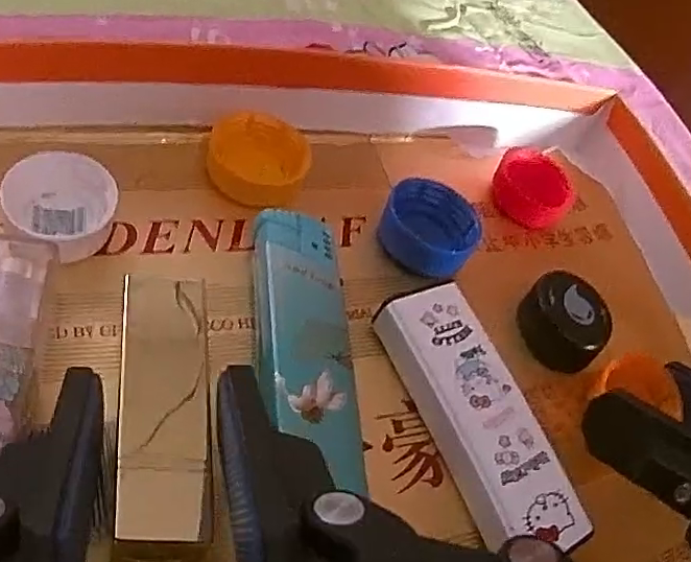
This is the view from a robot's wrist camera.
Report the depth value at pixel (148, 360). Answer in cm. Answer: Roughly 12.2 cm.
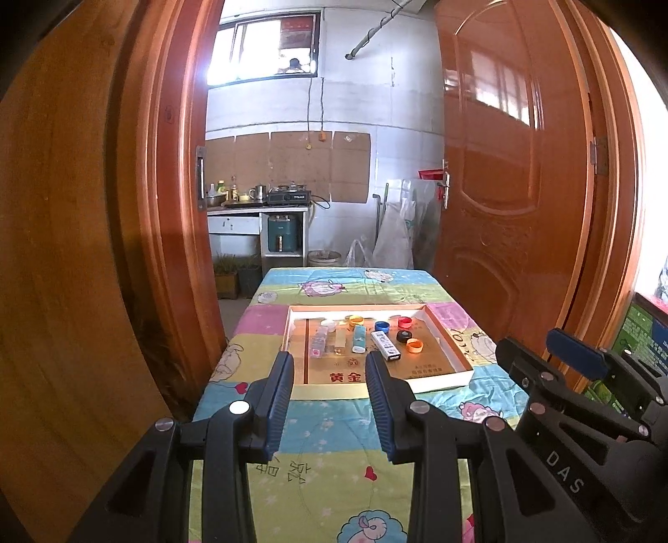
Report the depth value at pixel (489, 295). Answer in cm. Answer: Roughly 81.3 cm.
